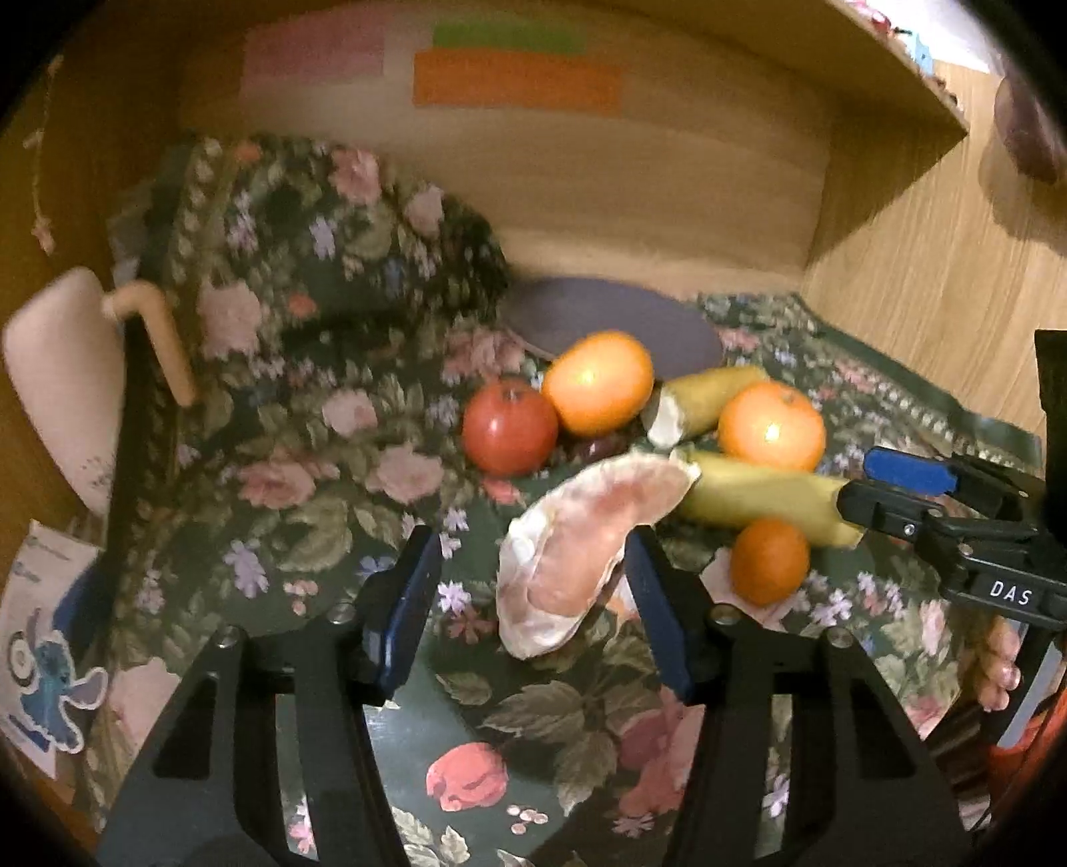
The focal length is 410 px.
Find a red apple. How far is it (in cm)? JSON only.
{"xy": [511, 427], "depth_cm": 18.9}
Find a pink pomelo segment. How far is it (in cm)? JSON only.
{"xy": [581, 534], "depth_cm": 15.2}
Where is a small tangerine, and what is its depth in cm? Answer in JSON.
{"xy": [769, 561], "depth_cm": 13.8}
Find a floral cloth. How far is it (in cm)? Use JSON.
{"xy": [321, 481], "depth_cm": 18.2}
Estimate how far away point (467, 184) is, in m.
0.345
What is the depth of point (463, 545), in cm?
16.5
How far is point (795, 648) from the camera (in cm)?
6.1
